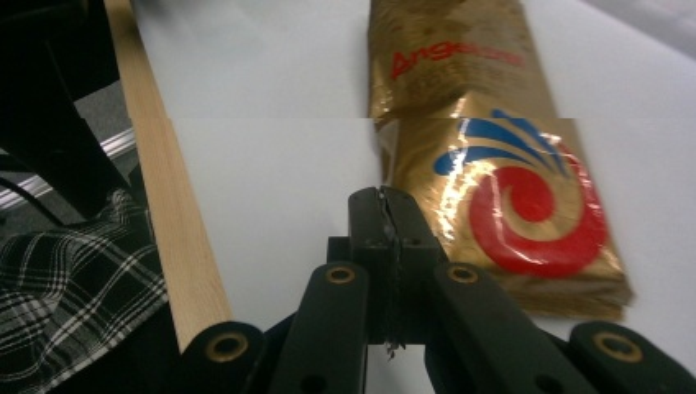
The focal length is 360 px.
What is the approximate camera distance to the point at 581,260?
0.112m

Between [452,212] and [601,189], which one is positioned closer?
[452,212]

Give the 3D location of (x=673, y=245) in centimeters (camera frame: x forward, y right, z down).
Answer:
(13.5, 12.5, 1.9)

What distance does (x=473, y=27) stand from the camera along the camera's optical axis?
0.165 meters

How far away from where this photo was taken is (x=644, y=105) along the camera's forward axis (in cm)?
16.8

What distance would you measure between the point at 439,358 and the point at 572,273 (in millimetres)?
70

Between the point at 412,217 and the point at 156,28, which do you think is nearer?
the point at 412,217

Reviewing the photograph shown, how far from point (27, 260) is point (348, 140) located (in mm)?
247

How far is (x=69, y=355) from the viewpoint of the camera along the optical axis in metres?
0.216

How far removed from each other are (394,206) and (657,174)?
131 millimetres

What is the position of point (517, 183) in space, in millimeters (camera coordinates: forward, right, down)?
(121, 58, -5)

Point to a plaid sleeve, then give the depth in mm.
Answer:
(73, 279), 239 mm

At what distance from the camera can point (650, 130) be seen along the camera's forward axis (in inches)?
6.35

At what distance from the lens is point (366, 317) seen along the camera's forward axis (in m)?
0.061

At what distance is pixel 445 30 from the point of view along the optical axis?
6.37 inches

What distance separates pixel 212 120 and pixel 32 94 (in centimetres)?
20.8

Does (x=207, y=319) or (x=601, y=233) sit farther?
(x=207, y=319)

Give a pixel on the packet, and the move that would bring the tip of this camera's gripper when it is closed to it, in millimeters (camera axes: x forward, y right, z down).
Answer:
[491,156], offset (12, 42, -20)

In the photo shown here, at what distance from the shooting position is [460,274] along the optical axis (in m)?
0.073
